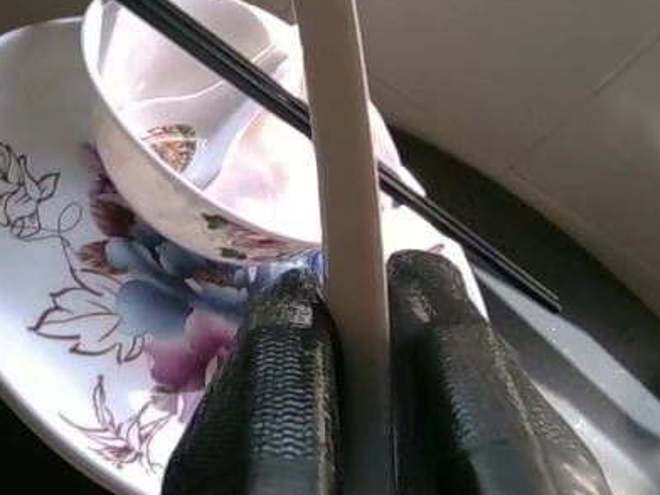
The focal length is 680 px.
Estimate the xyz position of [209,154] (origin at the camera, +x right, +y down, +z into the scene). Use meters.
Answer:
(-0.046, -0.035, 0.256)

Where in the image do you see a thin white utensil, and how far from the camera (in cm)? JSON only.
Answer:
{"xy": [332, 96], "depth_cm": 8.9}

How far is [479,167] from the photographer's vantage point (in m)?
0.500

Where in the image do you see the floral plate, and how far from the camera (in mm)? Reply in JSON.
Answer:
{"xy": [5, 231], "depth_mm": 197}

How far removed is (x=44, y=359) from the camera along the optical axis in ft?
0.595

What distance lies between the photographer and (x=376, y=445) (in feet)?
0.257

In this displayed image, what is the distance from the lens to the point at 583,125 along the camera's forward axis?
47.5cm

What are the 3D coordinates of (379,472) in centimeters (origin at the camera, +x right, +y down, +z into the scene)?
(0.6, 2.6, 7.8)

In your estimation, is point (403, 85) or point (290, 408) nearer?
point (290, 408)

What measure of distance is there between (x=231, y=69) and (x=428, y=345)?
20.8cm

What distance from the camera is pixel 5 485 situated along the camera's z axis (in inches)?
6.46

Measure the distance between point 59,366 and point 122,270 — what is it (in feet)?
0.143

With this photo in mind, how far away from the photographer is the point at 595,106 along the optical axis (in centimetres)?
46.5

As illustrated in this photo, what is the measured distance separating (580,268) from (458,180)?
0.378 ft

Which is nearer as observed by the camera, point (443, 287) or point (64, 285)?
point (443, 287)

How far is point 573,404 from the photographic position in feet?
1.228

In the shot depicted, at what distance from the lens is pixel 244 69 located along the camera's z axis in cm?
26.1

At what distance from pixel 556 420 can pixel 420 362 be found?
0.046 ft

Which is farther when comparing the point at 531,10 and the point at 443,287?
the point at 531,10
